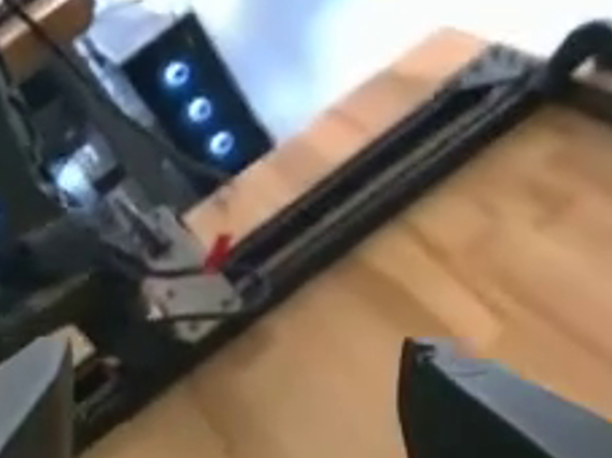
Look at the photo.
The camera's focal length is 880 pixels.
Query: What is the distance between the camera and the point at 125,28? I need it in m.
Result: About 2.319 metres from the camera.
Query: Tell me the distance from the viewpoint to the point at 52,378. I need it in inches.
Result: 3.5 inches or so.
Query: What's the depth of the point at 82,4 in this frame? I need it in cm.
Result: Close to 152.2 centimetres.
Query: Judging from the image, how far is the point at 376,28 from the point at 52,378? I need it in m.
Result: Somewhere around 2.769 metres.
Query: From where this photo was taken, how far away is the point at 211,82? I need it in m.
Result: Around 2.286 metres.
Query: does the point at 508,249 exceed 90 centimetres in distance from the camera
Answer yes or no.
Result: no
